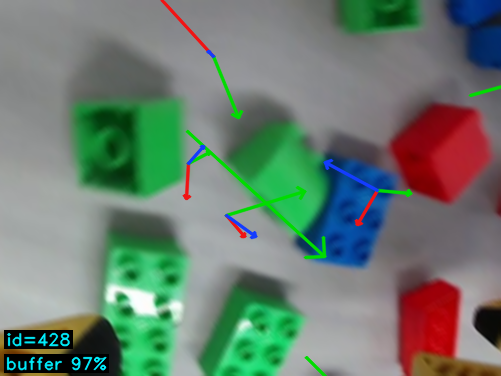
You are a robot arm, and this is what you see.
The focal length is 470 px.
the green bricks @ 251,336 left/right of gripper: Left
